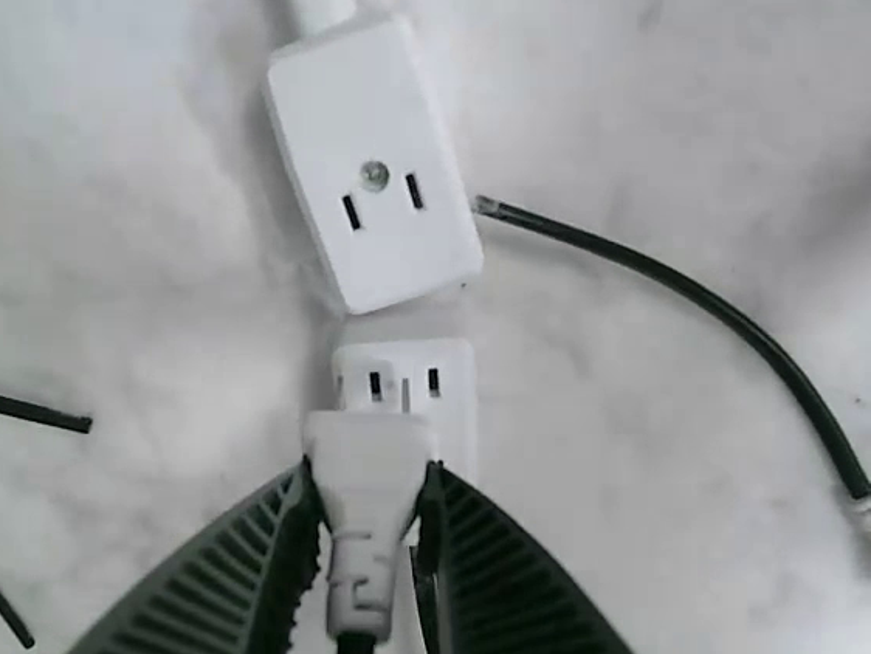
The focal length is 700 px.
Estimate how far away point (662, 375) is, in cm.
16.8
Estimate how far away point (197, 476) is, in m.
0.180
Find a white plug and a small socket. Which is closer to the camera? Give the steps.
White plug: at (368, 453), depth ≈ 12.4 cm
Small socket: at (450, 395), depth ≈ 15.2 cm
Compare the depths: 12.4 < 15.2
Closer: white plug
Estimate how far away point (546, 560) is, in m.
0.100
